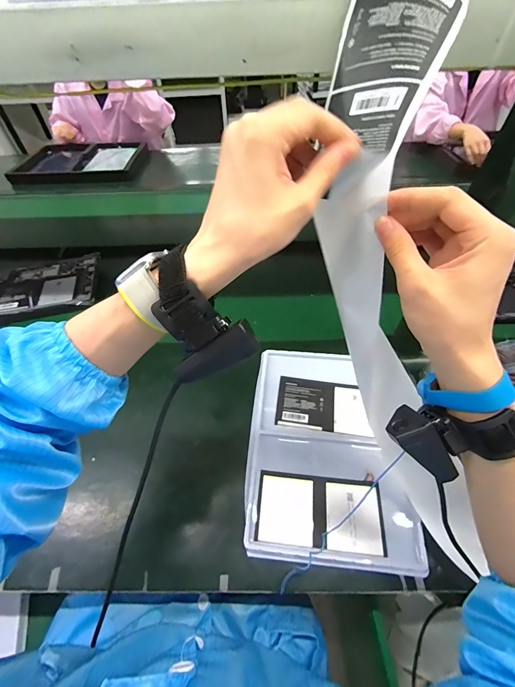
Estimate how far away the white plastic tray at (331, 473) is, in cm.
48.3
